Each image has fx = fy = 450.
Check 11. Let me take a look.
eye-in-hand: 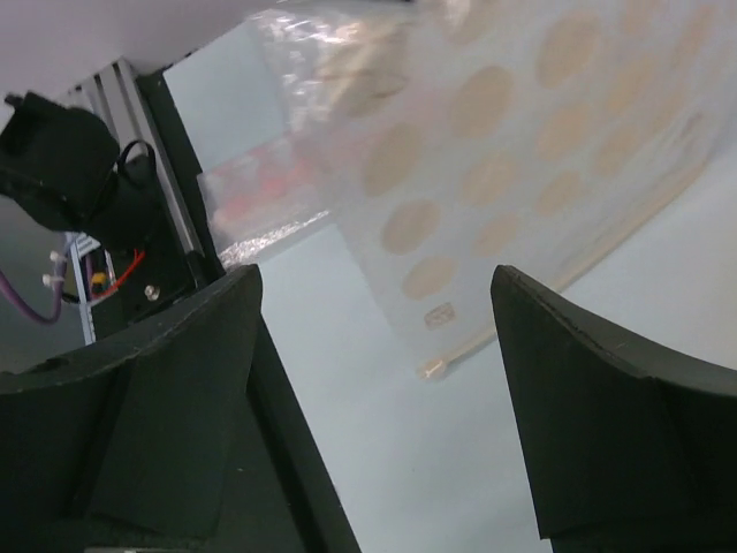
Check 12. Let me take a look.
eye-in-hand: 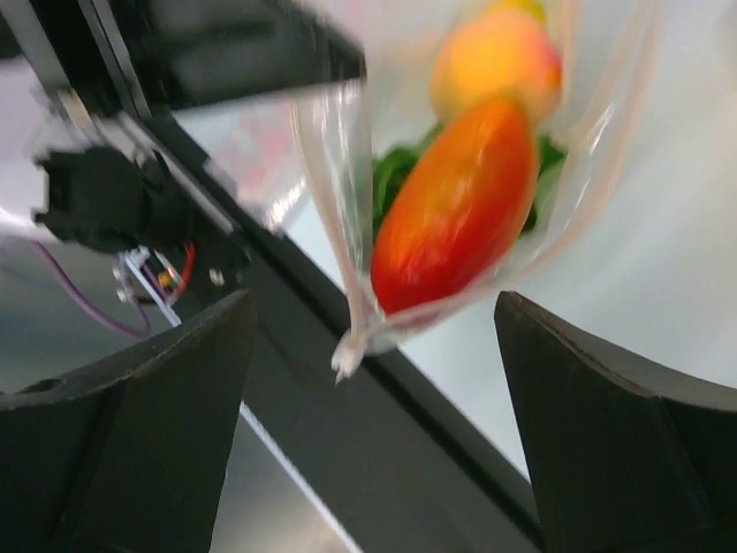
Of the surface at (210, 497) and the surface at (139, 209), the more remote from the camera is the surface at (139, 209).
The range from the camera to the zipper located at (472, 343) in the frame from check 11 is 34.7 cm.
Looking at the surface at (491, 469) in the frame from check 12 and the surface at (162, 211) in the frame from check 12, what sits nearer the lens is the surface at (491, 469) in the frame from check 12.
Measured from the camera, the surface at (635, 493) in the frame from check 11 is 6.9 cm away.
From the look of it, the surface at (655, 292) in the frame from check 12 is 34.6 cm from the camera.
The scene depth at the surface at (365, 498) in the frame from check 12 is 38.4 cm.
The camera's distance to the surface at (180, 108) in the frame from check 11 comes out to 57.3 cm.
